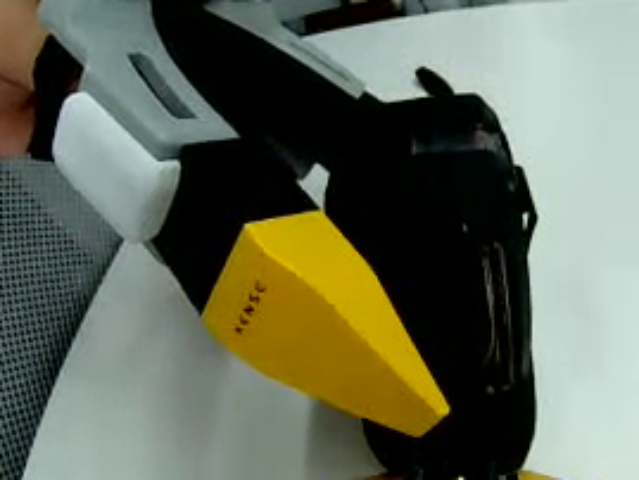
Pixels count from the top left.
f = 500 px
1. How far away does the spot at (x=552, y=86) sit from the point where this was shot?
Roughly 11.2 inches
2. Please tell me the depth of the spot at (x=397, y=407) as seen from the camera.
Roughly 3.6 inches
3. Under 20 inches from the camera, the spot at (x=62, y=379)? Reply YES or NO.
YES
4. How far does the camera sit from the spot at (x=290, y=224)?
Roughly 3.6 inches
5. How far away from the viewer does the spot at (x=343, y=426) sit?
Roughly 6.2 inches
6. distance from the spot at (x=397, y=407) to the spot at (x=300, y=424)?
Roughly 3.2 inches
